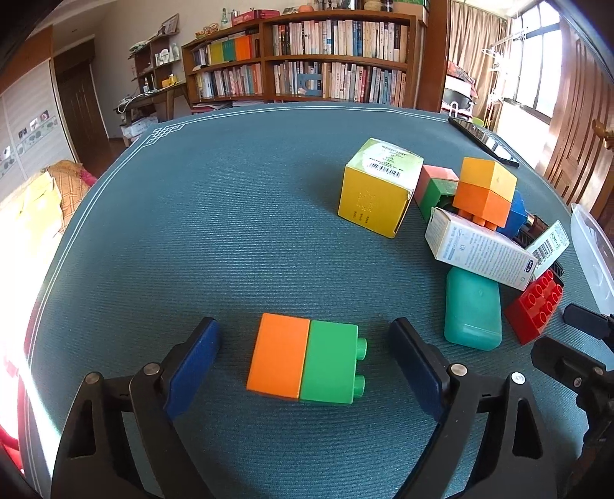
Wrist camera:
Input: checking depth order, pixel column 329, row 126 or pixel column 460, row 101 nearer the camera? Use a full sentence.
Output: Weighing pixel column 329, row 126 against pixel column 460, row 101 for camera distance, the nearer is pixel column 329, row 126.
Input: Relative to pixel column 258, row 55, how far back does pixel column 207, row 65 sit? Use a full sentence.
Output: Depth-wise, pixel column 207, row 65 exceeds pixel column 258, row 55 by 7.7 inches.
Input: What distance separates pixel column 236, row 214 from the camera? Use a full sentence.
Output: Pixel column 236, row 214 appears at a camera distance of 6.7 inches.
